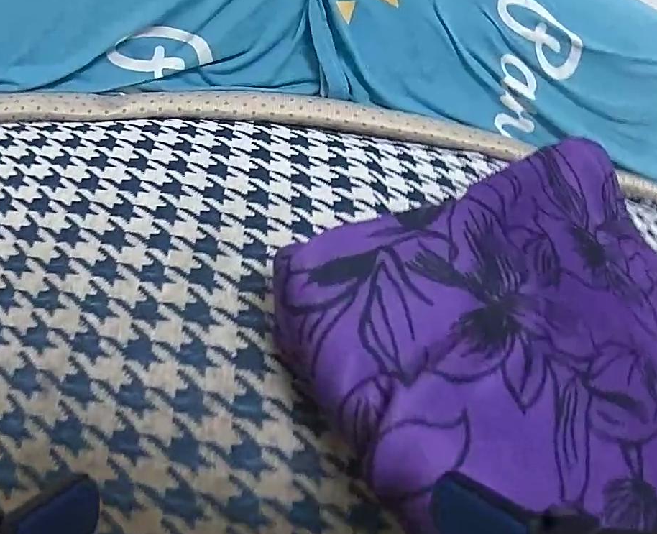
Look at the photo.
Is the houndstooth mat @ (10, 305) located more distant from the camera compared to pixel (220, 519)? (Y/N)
Y.
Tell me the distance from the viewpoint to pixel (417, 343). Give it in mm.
Roughly 198 mm.
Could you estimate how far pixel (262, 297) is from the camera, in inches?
Roughly 10.2 in.
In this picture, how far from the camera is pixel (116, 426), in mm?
Roughly 199 mm.
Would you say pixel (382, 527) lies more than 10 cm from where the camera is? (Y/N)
Y.
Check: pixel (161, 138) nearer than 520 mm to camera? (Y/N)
Y.
